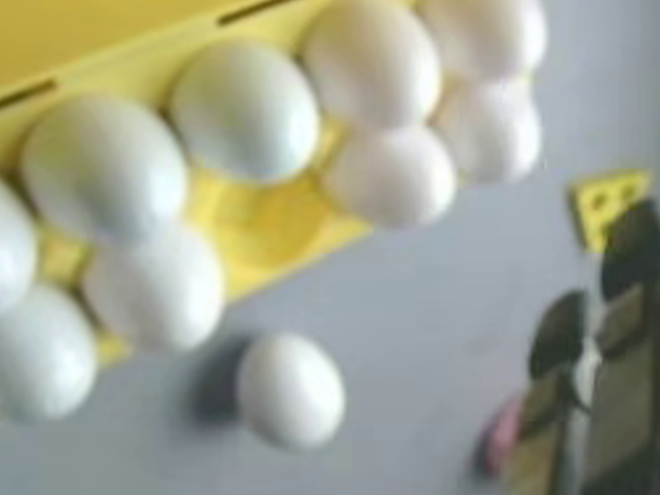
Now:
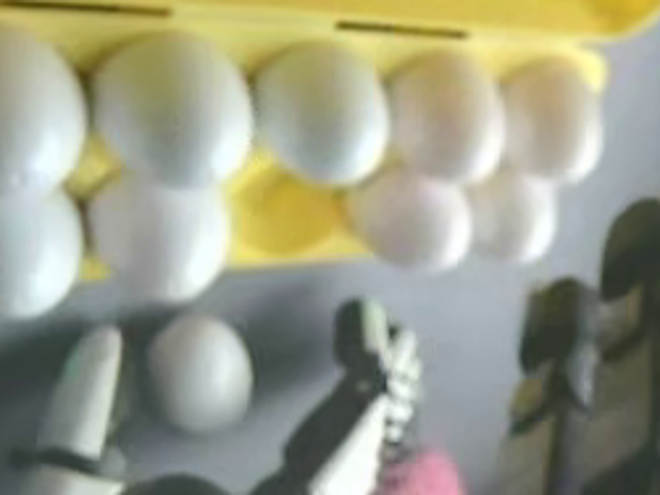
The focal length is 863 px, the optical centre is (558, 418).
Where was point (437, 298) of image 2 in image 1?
[472, 241]
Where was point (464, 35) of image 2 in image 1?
out of view
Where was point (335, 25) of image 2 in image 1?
[218, 22]
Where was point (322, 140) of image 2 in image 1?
[251, 143]
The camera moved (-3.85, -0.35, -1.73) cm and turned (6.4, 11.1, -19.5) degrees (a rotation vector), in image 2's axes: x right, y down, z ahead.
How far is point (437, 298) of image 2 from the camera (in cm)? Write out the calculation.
Same point in image 1: (472, 241)
Lens distortion: small
With the camera's turn undone = (472, 241) rotated by (-6.4, -11.1, 19.5) degrees = (354, 287)
Shift in x = 354 - 437 = -83 px
Pixels from centre = 354 - 558 = -204 px
Depth = (focal length * move right - pixels from centre * move ahead) / shift = (863 * (-3.85) - (-204) * (-1.73)) / (-83) = (-3322.55 - 352.92) / (-83) = -3675.47 / (-83) = 44.3 cm
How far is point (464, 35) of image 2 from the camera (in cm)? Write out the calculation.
Same point in image 1: out of view, so can't triangulate
Depth by eye ~ 28.7 cm
